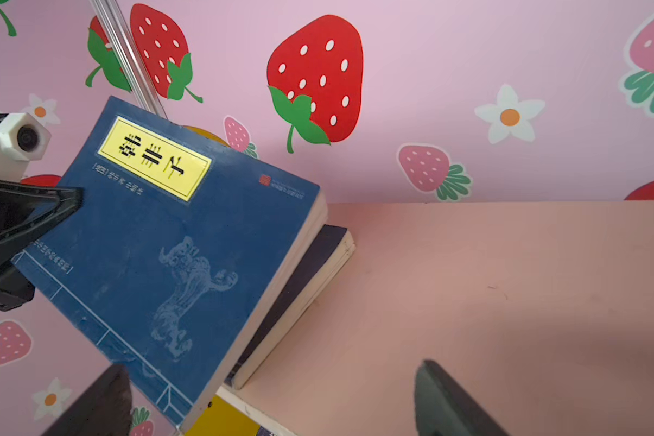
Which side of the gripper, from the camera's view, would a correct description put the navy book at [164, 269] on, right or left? left
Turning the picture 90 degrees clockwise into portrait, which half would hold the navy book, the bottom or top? top
